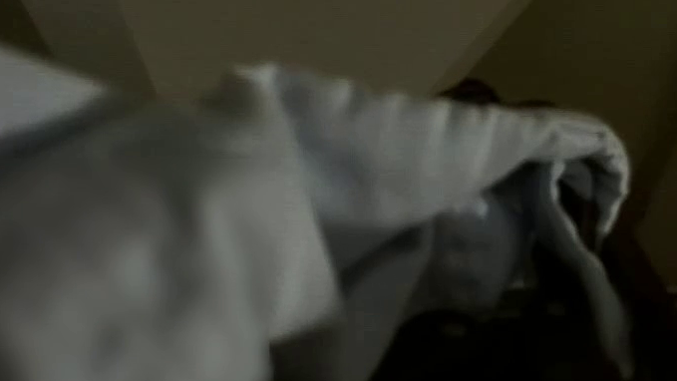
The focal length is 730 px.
Prompt: how far away is the spot at (x=591, y=0) from the spot at (x=338, y=362)
(in inches)
Response: Approx. 20.7 inches

Prompt: Order the spot at (x=657, y=201) and the spot at (x=377, y=36) by distance to the camera: which is closest?
Response: The spot at (x=377, y=36)

Prompt: What's the camera depth reading for the spot at (x=474, y=43), in inches?
Response: Approx. 14.1 inches

Prompt: How far does the spot at (x=234, y=30) lie from the point of view of this shot, in inches?
Response: Approx. 14.5 inches

Prompt: The spot at (x=591, y=0): more than 9.9 inches from the lens or not?
Response: Yes

